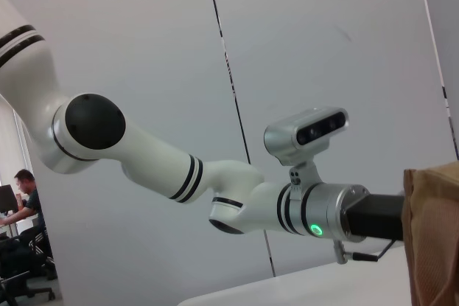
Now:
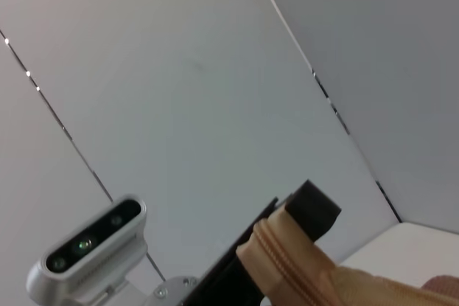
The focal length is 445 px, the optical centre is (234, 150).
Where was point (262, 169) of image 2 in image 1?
[369, 143]
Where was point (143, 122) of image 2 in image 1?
[287, 71]
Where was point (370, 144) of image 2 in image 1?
out of view
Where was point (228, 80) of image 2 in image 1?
[367, 60]
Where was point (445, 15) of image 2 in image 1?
out of view
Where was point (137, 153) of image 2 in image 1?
[274, 94]
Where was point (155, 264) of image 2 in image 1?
hidden
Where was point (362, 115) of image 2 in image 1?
out of view
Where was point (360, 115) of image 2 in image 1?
out of view
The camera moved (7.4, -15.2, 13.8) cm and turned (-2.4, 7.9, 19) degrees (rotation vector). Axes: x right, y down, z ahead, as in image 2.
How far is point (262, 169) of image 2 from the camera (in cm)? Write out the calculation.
In image 1: (369, 143)
Lens distortion: small
With the camera's turn undone = (369, 143) rotated by (2.4, -7.9, -19) degrees = (293, 93)
Shift in y = 93 - 169 = -76 px
Pixels from centre = 93 - 150 = -57 px
Depth = (focal length * move down - pixels from centre * move ahead) / shift = (445 * (-15.2) - (-57) * 13.8) / (-76) = (-6764 - (-786.6)) / (-76) = -5977.4 / (-76) = 78.6 cm
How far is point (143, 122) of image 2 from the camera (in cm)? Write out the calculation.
In image 1: (287, 71)
Lens distortion: small
With the camera's turn undone = (287, 71) rotated by (2.4, -7.9, -19) degrees = (195, 49)
Shift in y = 49 - 122 = -73 px
Pixels from centre = 49 - 150 = -101 px
Depth = (focal length * move down - pixels from centre * move ahead) / shift = (445 * (-15.2) - (-101) * 13.8) / (-73) = (-6764 - (-1393.8)) / (-73) = -5370.2 / (-73) = 73.6 cm
